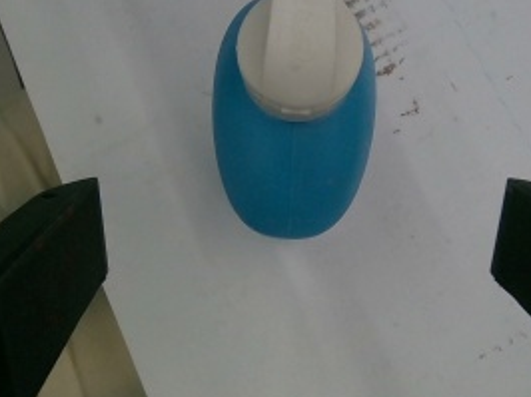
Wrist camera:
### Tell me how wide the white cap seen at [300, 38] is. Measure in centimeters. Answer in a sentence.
The white cap seen at [300, 38] is roughly 3.1 centimeters across.

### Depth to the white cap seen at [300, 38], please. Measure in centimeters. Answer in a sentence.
The white cap seen at [300, 38] appears at a camera distance of 10.3 centimeters.

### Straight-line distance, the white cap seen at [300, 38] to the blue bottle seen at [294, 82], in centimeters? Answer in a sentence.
The straight-line distance between the white cap seen at [300, 38] and the blue bottle seen at [294, 82] is 1.0 centimeters.

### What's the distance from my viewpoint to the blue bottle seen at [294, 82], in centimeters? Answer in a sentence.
The blue bottle seen at [294, 82] appears at a camera distance of 10.7 centimeters.

